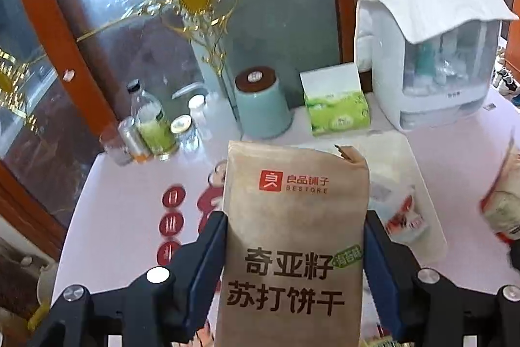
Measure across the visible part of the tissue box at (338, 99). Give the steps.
Physical span ~ 12.7 cm
Opposite edges: (305, 106), (363, 94)
Span in the image = sqrt((363 - 305)**2 + (106 - 94)**2) = 59 px
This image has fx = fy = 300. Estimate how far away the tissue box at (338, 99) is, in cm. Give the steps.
Distance from the camera = focal length * physical span / span in the image = 300 * 12.7 / 59 = 64.6 cm
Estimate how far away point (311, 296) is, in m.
0.10
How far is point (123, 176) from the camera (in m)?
0.66
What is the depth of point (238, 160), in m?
0.13
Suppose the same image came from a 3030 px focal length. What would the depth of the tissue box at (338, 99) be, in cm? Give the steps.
Distance from the camera = focal length * physical span / span in the image = 3030 * 12.7 / 59 = 652.2 cm
